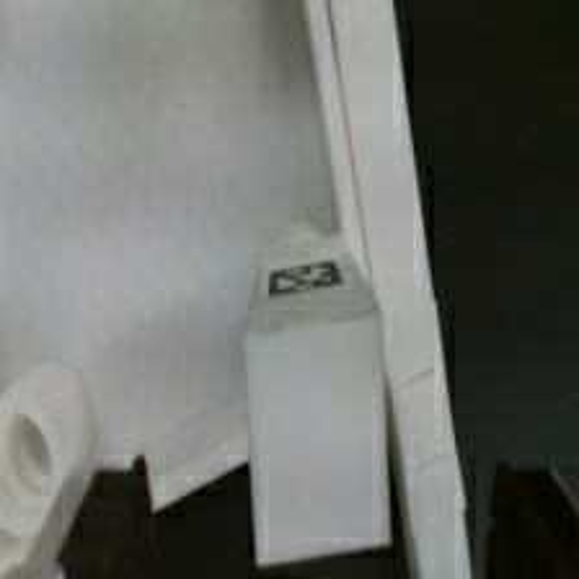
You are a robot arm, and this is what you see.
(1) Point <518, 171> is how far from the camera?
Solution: around 17 cm
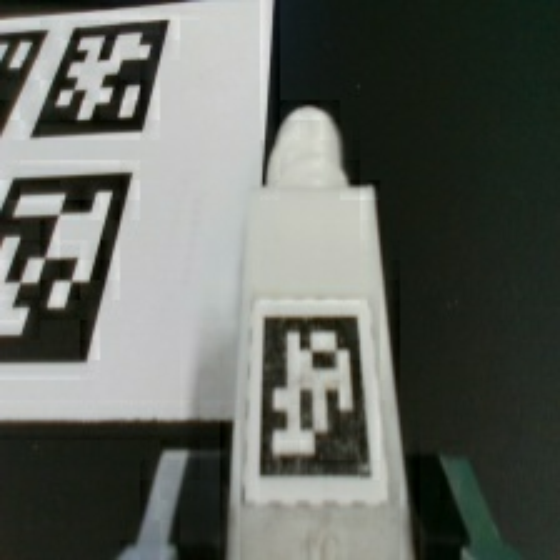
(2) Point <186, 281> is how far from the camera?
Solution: around 13 cm
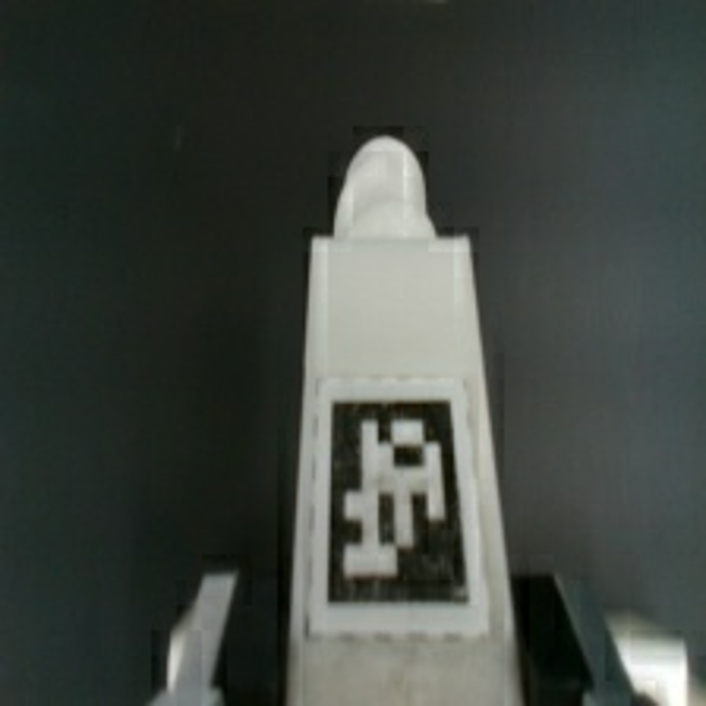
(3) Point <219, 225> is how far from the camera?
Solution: around 19 cm
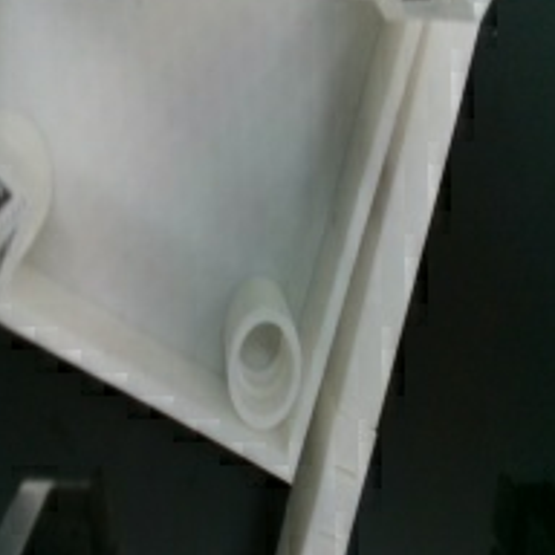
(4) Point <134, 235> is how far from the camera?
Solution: around 21 cm
